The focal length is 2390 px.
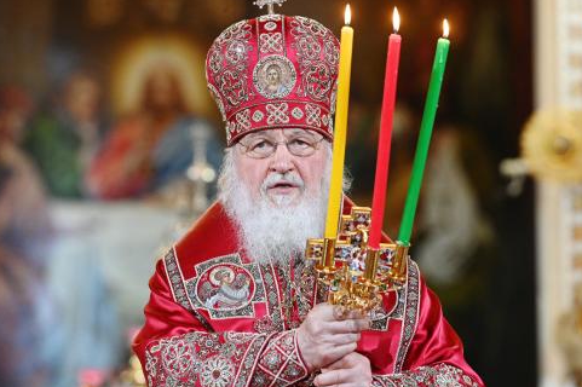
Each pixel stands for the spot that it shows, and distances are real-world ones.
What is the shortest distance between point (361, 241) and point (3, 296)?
15442mm

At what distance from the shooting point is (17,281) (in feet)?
65.4

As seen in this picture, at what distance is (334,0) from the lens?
1794cm

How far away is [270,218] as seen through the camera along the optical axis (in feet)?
18.9

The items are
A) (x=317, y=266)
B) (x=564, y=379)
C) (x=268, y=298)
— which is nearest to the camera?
(x=317, y=266)

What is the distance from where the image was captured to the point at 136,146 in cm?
2044

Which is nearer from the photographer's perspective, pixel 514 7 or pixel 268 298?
pixel 268 298

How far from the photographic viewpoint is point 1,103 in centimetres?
2007

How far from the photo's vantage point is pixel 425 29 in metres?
19.5

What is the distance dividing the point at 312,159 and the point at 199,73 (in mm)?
14974

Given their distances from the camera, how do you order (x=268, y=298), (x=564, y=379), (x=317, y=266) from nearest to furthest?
1. (x=317, y=266)
2. (x=268, y=298)
3. (x=564, y=379)

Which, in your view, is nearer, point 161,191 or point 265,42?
point 265,42

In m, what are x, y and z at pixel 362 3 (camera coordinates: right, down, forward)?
(0.57, -1.52, 19.08)

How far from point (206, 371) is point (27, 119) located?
48.9 feet

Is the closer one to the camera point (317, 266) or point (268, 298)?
point (317, 266)

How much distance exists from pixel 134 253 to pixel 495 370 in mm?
3149

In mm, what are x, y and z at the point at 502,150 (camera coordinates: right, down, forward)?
(1747, -354, 19741)

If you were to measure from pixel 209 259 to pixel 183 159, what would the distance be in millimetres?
14617

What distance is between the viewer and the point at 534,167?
1525cm

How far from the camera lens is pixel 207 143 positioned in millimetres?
20384

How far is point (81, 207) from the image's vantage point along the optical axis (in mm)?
20256

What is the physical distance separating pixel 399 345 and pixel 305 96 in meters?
0.66

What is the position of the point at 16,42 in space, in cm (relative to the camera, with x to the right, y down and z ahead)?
(-232, -127, 2019)
